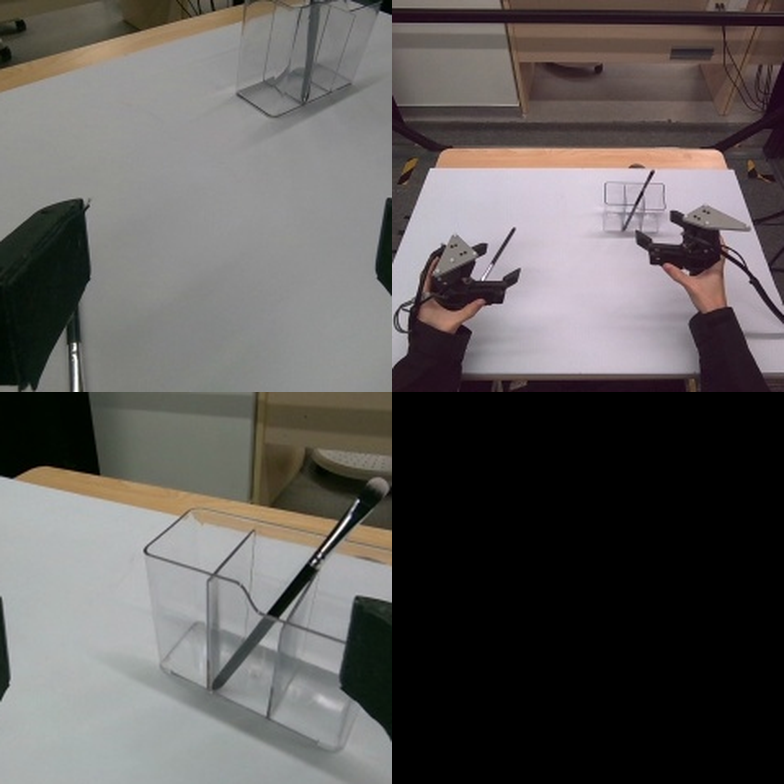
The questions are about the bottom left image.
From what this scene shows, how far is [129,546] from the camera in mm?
412

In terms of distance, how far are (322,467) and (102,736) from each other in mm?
1983

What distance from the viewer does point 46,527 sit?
17.83 inches

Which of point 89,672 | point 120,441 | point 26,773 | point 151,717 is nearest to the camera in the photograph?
point 26,773

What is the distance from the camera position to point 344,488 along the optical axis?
180.4cm

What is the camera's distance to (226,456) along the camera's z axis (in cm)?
151.3

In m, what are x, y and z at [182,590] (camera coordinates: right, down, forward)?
(-0.008, 0.002, 0.223)

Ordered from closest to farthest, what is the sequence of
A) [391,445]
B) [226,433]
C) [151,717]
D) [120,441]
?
[151,717]
[391,445]
[226,433]
[120,441]

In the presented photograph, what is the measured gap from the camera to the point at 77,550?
1.344 feet

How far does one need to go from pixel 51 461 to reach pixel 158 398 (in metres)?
0.494

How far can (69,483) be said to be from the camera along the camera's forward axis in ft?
1.962

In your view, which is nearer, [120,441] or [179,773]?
[179,773]

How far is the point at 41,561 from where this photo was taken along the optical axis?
0.398 meters

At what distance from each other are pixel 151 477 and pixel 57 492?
48.90 inches

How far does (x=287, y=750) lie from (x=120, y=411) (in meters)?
1.634

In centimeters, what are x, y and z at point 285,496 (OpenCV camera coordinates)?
(38.0, -39.7, 178.2)

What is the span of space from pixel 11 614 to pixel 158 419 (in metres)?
1.395

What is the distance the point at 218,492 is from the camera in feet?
5.313

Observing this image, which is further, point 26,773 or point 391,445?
point 391,445

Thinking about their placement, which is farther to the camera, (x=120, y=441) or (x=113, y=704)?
(x=120, y=441)

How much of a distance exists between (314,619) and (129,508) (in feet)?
0.960

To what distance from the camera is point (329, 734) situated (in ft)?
0.756

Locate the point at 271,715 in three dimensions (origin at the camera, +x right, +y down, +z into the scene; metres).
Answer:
(0.044, 0.078, 0.247)
